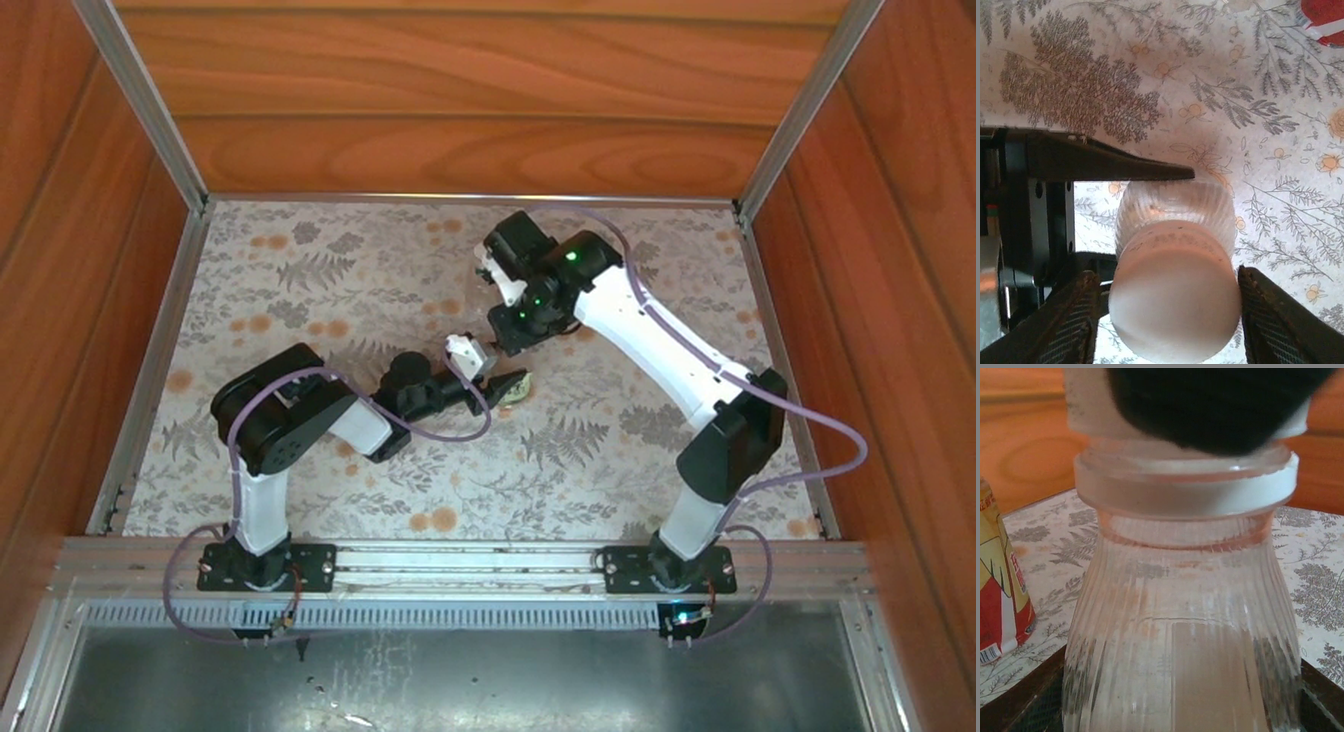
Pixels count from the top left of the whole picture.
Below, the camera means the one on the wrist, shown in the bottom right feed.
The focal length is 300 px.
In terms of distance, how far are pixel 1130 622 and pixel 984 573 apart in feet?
0.635

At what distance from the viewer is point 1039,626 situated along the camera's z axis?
281 millimetres

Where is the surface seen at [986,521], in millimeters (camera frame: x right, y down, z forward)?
(-122, -20, 207)

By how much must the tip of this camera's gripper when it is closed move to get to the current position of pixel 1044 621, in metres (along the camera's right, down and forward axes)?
(-0.117, 0.036, 0.191)

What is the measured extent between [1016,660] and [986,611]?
53 millimetres

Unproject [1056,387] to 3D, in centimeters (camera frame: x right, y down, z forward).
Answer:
(-21.1, -32.5, 59.3)

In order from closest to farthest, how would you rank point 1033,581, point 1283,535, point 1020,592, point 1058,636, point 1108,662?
point 1108,662, point 1020,592, point 1058,636, point 1033,581, point 1283,535

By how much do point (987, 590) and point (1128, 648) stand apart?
0.652 feet

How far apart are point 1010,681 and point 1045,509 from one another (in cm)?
37.1

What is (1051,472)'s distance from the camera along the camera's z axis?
2.094 feet

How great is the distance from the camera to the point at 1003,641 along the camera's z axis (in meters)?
0.241

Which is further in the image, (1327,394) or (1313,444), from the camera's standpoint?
(1313,444)

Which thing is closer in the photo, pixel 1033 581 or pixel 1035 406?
pixel 1033 581

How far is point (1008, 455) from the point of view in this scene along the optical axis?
54.7 centimetres

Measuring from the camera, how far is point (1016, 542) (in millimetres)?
433

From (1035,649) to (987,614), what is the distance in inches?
2.13

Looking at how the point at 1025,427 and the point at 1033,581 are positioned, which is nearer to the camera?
the point at 1033,581

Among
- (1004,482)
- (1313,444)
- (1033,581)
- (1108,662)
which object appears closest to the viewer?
(1108,662)

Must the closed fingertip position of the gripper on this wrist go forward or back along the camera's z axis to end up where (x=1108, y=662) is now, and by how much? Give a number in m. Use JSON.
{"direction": "back", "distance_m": 0.034}

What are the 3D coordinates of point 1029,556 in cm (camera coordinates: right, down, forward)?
(-17.5, 0.9, 39.5)

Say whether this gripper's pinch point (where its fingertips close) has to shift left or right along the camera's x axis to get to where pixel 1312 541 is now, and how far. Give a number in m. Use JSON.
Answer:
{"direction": "right", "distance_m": 0.210}

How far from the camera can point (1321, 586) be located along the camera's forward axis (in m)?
0.323

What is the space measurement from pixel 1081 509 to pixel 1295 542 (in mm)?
362

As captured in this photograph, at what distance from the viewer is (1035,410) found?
22.35 inches

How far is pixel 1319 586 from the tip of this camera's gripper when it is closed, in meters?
0.286

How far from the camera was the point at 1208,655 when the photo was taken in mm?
60

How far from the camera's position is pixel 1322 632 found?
0.869 feet
